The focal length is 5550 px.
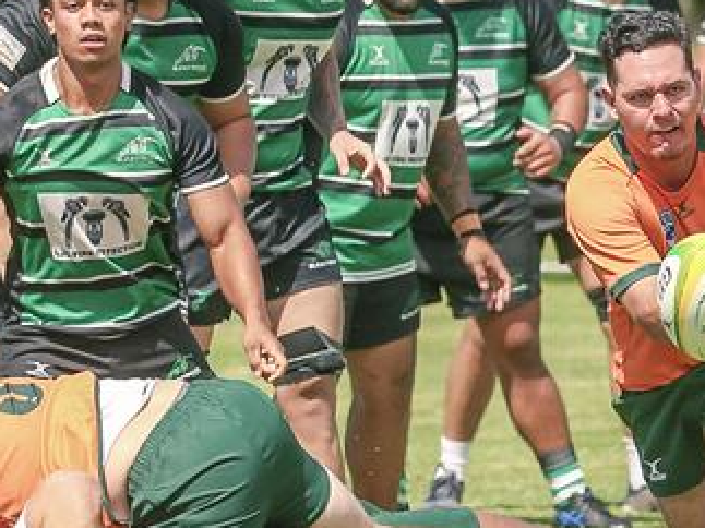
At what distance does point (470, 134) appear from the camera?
2297 cm

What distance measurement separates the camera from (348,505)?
571 inches

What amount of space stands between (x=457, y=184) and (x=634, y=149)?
6.93m

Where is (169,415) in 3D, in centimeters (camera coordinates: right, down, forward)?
(-47, 39, 1416)

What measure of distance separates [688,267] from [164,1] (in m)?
4.73

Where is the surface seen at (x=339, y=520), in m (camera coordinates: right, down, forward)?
(-0.03, 0.67, 14.39)

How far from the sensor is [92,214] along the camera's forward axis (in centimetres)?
1536

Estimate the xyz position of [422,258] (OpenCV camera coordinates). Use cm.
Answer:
(29, -2, 2275)

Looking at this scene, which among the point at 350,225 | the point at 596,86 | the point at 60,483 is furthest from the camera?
the point at 596,86

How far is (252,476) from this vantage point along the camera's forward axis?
45.7 feet

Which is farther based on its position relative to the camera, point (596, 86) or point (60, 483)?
point (596, 86)

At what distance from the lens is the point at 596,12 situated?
80.7 ft

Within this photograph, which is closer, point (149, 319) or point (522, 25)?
point (149, 319)

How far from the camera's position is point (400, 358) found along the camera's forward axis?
20.7 m

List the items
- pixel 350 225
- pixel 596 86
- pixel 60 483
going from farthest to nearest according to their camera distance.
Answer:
pixel 596 86, pixel 350 225, pixel 60 483

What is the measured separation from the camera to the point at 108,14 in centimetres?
1526

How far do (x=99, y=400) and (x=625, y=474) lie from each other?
37.2 ft

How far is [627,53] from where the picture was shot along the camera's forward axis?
13821 mm

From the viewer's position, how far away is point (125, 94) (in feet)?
50.8

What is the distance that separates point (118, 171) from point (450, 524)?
1346 millimetres

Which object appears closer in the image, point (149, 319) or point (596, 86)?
point (149, 319)

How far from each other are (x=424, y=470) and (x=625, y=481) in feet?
3.44

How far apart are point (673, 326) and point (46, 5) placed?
9.99ft
